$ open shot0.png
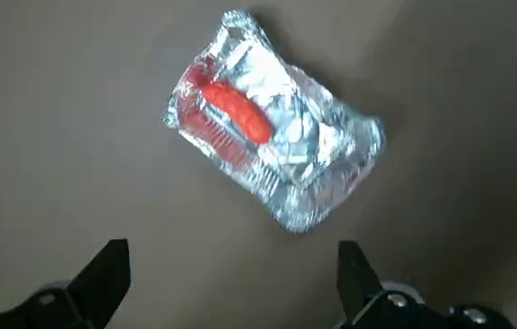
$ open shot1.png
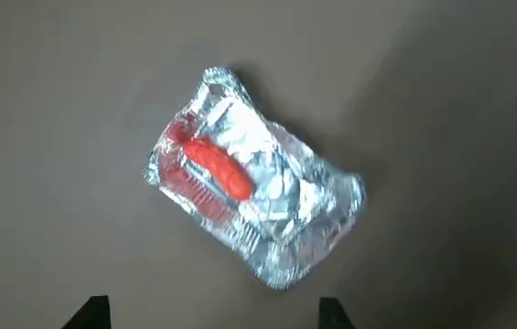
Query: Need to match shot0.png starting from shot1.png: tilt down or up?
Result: down
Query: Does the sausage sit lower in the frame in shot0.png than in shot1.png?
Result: no
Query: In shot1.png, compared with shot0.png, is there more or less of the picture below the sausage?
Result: less
